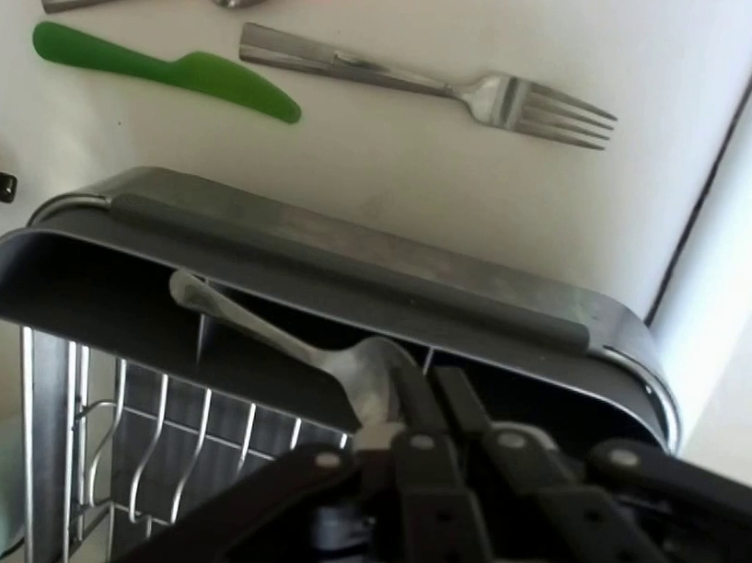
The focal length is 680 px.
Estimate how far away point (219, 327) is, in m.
0.312
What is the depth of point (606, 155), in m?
0.353
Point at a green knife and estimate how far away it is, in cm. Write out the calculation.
Location: (174, 74)
Edge pixels: (33, 32), (293, 99)
Span in the image = sqrt((293 - 33)^2 + (99 - 32)^2) = 268 px
Physical span: about 16.8 cm
Distance = focal length * physical span / span in the image = 680 * 16.8 / 268 = 42.6 cm
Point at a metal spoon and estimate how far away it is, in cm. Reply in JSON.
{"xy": [364, 368], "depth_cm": 19.1}
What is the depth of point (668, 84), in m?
0.331
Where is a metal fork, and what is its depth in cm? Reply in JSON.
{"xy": [504, 102], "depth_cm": 35.6}
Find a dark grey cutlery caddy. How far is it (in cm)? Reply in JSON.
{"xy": [495, 345], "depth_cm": 26.2}
